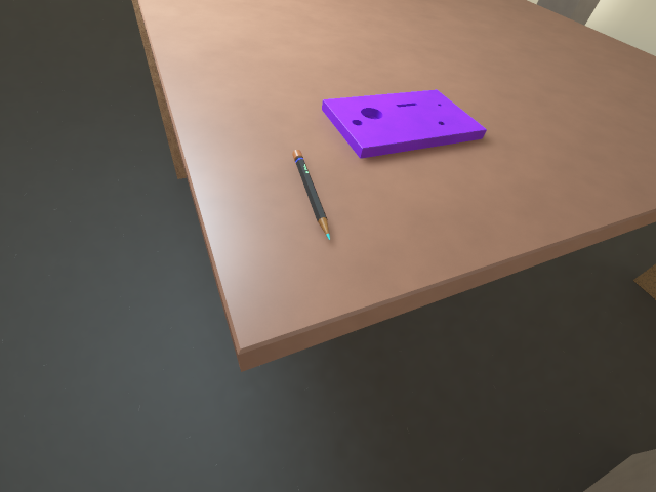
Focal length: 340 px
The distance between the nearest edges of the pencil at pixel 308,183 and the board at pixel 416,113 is 6 centimetres.
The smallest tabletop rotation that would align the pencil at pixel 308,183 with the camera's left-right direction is 74°.
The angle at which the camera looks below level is 48°.
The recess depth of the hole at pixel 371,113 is 1 centimetre.
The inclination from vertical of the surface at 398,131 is 90°.
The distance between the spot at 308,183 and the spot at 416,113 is 18 centimetres.
